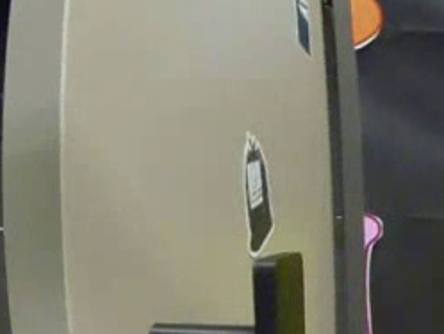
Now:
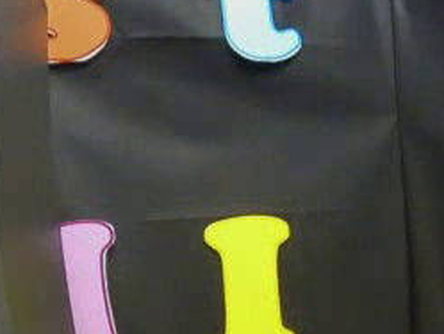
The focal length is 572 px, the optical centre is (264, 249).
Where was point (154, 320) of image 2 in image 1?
[410, 318]
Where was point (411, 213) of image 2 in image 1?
out of view
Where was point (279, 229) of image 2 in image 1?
out of view
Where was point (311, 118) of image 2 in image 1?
out of view
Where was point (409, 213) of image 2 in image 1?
out of view
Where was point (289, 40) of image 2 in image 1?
out of view
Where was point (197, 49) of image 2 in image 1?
out of view
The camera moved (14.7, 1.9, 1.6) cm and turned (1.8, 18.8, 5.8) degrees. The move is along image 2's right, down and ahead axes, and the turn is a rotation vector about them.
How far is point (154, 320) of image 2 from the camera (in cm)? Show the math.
Same point in image 1: (410, 318)
Lens distortion: too large to triangulate
Depth: about 107.4 cm
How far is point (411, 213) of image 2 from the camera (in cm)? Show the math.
Same point in image 1: out of view, so can't triangulate
Depth: about 122.7 cm
